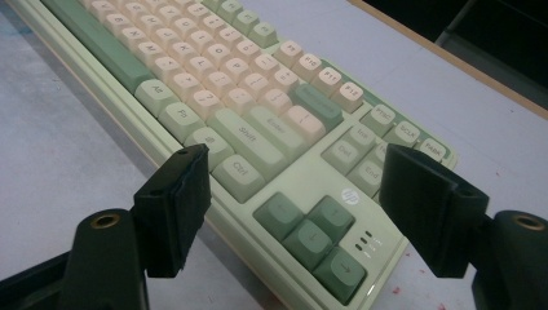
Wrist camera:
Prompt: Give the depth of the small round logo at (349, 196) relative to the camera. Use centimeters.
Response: 15.4cm

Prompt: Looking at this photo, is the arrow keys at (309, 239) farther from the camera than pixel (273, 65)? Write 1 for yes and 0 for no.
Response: 0

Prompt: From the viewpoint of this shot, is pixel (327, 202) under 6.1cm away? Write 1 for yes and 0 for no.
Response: 0

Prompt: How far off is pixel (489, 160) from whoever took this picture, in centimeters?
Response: 25.5cm

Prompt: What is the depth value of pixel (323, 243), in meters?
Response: 0.127m

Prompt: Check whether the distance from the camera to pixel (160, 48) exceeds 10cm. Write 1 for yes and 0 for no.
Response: 1

